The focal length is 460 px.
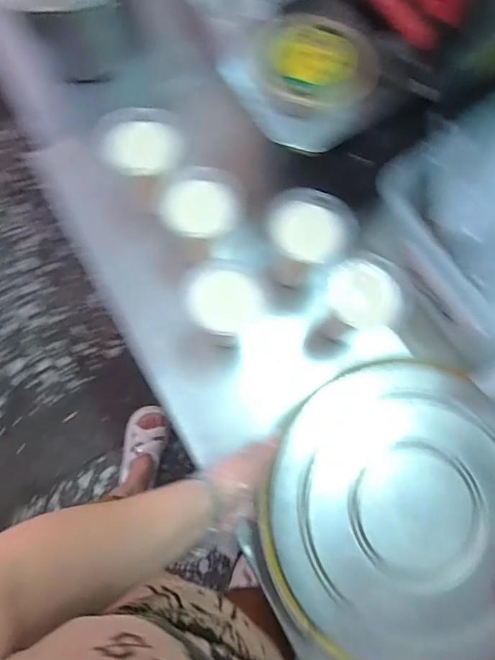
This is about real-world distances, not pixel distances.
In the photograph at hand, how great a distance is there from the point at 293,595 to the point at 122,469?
86.2 centimetres

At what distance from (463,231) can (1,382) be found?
4.466 ft

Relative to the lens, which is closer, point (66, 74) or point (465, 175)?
point (465, 175)

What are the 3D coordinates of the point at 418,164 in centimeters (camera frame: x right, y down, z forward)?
(19.9, -19.3, 53.4)

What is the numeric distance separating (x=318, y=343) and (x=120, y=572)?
0.388 m

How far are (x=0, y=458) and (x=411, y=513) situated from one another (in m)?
1.220

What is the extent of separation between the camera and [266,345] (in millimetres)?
650

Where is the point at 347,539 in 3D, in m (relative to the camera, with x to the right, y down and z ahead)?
(0.117, 0.246, 0.538)

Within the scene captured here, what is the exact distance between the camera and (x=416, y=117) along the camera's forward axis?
0.520 m

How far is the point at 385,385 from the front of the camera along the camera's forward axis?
1.936 feet

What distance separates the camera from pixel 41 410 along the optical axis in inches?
53.89

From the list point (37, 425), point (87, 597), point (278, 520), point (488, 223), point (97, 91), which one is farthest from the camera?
point (37, 425)

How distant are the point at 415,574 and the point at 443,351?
0.281 m

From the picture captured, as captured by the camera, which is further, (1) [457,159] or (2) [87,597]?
(1) [457,159]

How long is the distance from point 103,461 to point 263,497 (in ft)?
3.054

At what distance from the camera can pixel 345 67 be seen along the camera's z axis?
1.671 feet

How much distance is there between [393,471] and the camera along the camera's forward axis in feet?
1.849

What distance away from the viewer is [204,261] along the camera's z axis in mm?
624

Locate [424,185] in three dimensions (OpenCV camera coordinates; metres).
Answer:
(0.203, -0.166, 0.525)

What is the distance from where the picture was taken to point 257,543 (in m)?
0.544

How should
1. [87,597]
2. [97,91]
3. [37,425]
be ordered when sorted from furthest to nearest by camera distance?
[37,425] → [97,91] → [87,597]

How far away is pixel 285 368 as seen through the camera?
2.138ft

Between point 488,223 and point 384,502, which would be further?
point 384,502
